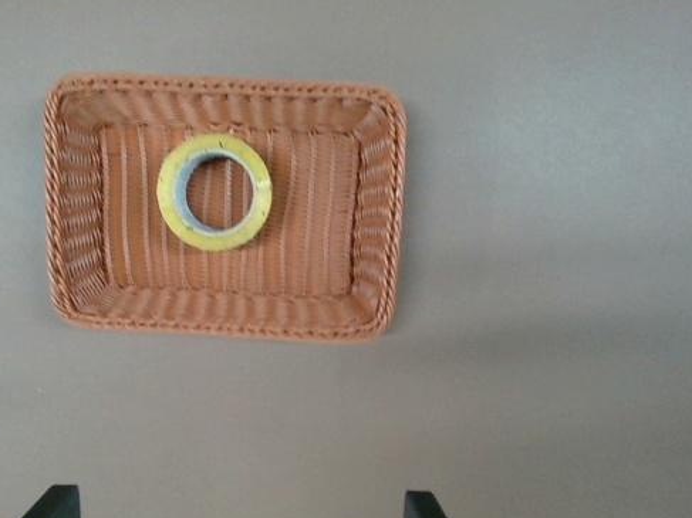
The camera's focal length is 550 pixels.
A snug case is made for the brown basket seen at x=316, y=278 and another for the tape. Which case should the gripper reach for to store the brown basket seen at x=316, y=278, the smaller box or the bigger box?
the bigger box

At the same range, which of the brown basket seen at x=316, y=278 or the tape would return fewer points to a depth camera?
the tape

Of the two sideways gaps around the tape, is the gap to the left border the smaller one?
yes

